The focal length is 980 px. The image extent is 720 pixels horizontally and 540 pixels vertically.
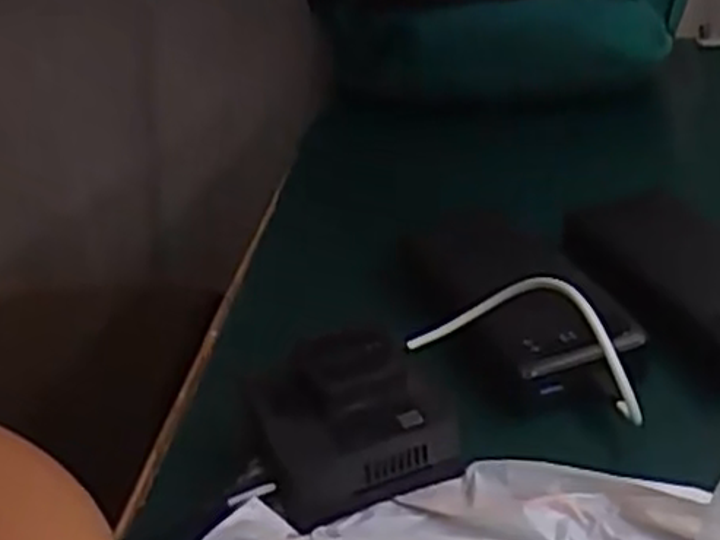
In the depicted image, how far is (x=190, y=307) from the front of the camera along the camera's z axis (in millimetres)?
878

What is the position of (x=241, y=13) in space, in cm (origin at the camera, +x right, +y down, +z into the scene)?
(-11.6, -25.1, 96.4)

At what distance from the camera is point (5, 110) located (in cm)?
109.8

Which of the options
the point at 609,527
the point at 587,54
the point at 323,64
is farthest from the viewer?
the point at 323,64

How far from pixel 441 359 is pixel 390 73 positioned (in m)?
0.39

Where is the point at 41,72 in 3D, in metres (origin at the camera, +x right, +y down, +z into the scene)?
(-0.342, -0.213, 1.070)

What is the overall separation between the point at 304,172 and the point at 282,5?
0.16 metres

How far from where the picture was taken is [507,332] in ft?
1.49

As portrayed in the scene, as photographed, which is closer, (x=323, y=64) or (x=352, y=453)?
(x=352, y=453)

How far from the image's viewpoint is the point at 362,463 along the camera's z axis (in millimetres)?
389

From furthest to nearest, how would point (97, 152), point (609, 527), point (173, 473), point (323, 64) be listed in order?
point (97, 152)
point (323, 64)
point (173, 473)
point (609, 527)

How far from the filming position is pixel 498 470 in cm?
40.2

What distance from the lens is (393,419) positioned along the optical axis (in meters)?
0.40

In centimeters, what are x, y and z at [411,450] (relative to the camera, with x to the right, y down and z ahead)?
(2.1, 7.3, 39.4)

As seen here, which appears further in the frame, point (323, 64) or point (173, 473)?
point (323, 64)

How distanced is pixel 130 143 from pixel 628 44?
1.896 feet

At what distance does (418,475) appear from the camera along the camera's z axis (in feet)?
1.31

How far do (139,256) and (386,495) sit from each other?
77.2cm

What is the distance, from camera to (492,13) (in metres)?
0.71

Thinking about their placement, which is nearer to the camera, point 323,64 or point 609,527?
point 609,527

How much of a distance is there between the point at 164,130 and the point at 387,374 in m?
0.72

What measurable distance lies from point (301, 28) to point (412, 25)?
0.18 meters

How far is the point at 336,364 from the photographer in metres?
0.41
